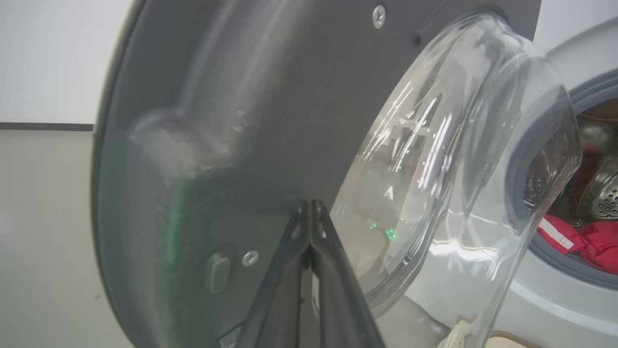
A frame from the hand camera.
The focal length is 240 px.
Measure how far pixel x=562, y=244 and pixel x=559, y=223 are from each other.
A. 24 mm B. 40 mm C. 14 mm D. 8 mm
B.
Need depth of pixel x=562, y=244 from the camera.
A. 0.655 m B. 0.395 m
B.
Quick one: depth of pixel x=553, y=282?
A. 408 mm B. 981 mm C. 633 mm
A.
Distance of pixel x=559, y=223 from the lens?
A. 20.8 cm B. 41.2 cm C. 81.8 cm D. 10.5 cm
B.
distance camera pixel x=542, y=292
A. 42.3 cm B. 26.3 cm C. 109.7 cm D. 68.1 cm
A.
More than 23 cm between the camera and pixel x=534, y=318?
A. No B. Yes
B.
